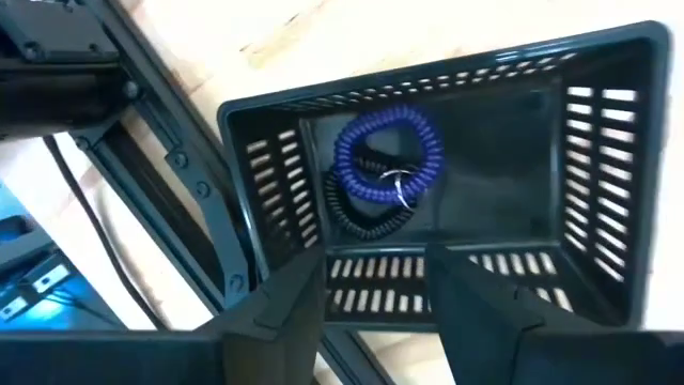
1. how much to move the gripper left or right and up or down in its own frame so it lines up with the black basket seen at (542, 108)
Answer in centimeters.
8.0 centimeters right and 3.9 centimeters up
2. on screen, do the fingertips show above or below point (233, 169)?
below
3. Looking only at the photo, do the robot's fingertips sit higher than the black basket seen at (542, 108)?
no
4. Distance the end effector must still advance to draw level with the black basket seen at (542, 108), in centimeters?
6.5 centimeters
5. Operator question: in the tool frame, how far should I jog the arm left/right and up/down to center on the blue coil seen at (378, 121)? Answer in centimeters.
0.6 centimeters right and 3.1 centimeters up
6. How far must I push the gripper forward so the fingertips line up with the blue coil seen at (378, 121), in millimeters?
76 millimeters
